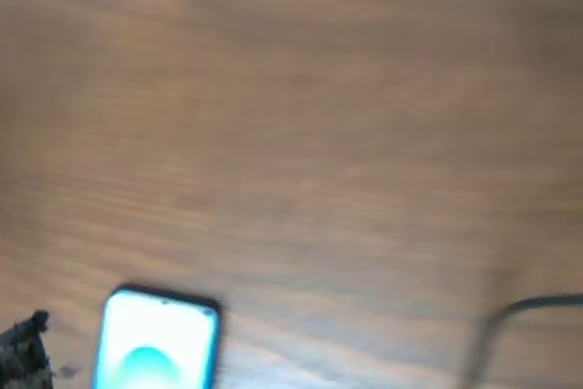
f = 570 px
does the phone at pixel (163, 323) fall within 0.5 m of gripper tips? yep
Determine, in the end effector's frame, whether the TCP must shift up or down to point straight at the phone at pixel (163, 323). down
